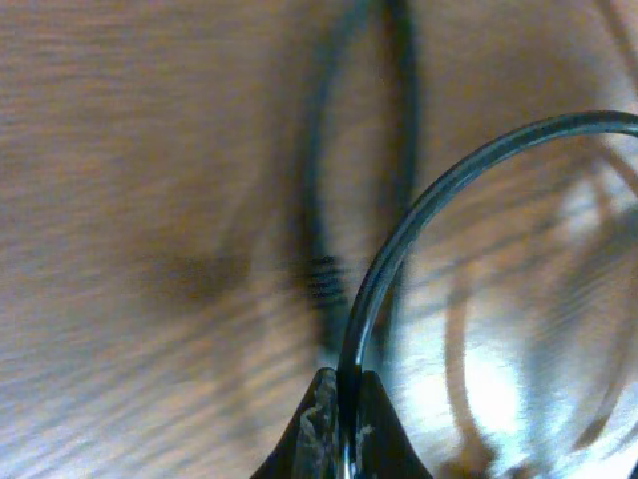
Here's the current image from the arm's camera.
1. Which of the spot at pixel x=140, y=149 or the spot at pixel x=372, y=363 is the shorter distance from the camera?
spot at pixel x=140, y=149
2. In three-dimensional space, how far apart are the spot at pixel x=242, y=260 and the spot at pixel x=372, y=363 in millimeters? Roughly is fine.
49
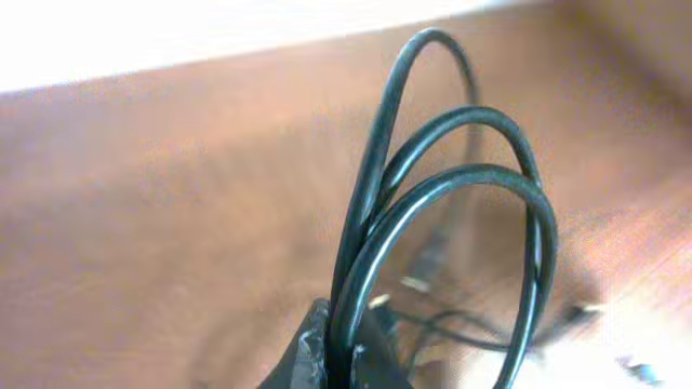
3. Which of the spot at pixel x=93, y=250 or the spot at pixel x=251, y=65 is the shorter distance from the camera?
spot at pixel x=93, y=250
4. In three-dimensional space, how far apart are the spot at pixel x=495, y=358 and the spot at pixel x=251, y=155 in millimeters? Roughly is fine.
310
